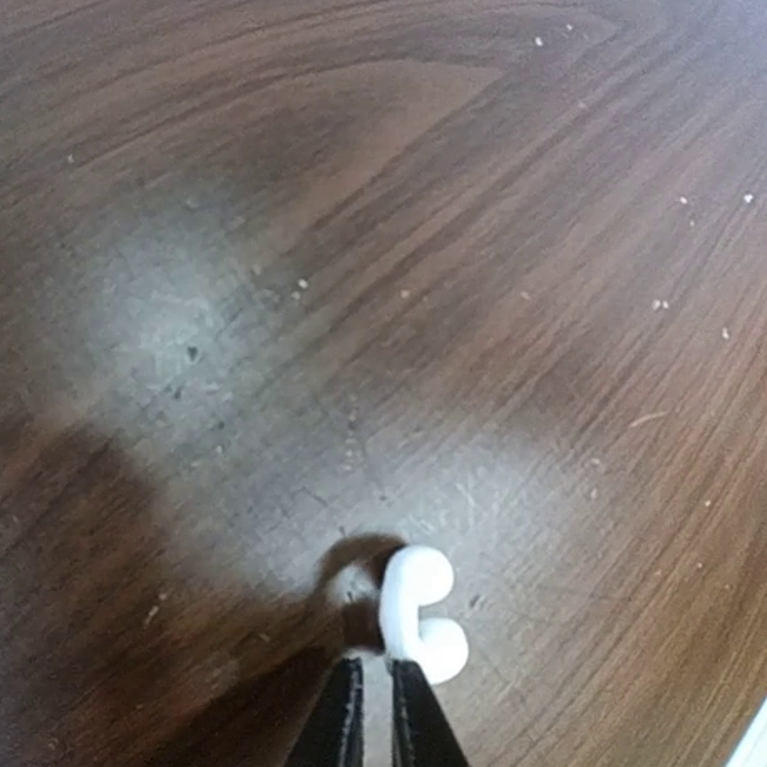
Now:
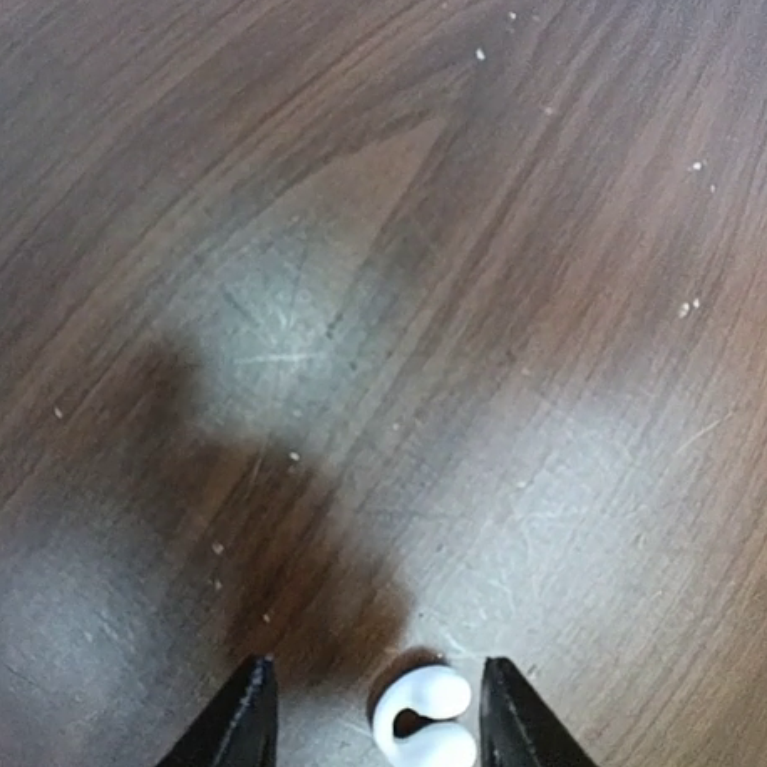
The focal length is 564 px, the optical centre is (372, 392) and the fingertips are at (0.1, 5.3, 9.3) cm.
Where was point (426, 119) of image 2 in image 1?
[487, 65]
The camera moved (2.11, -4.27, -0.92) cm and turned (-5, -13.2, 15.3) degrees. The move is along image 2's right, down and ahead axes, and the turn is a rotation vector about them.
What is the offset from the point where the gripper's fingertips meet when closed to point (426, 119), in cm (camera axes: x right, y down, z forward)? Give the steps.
In image 1: (487, 65)
Lens distortion: too large to triangulate
Depth by eye ≈ 12.9 cm
Right of the camera ≈ 1.3 cm
Down from the camera ≈ -6.8 cm
From the fingertips = (right, down, depth) - fingertips = (1.3, -6.8, 12.9) - (0.1, 5.3, 9.3) = (1.2, -12.1, 3.6) cm
Between the fingers? no
